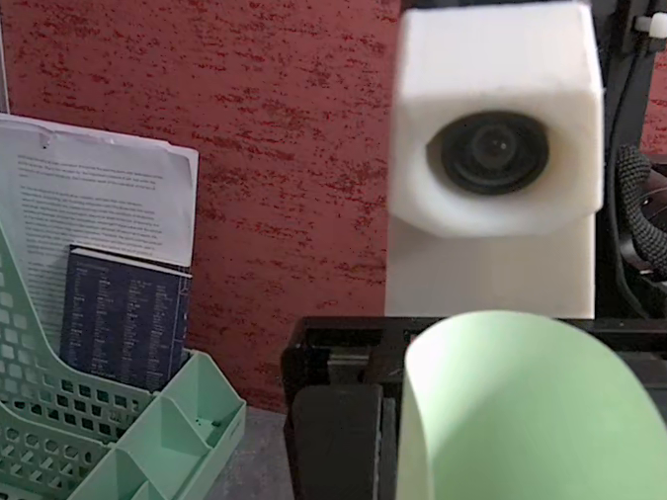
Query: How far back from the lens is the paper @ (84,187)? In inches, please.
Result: Approx. 27.3 inches.
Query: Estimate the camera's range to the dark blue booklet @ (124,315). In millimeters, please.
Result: Approx. 707 millimeters.
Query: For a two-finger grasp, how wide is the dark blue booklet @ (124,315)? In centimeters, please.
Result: Approx. 13.0 centimeters.
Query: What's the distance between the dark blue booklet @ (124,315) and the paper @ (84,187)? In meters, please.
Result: Approx. 0.132 meters.
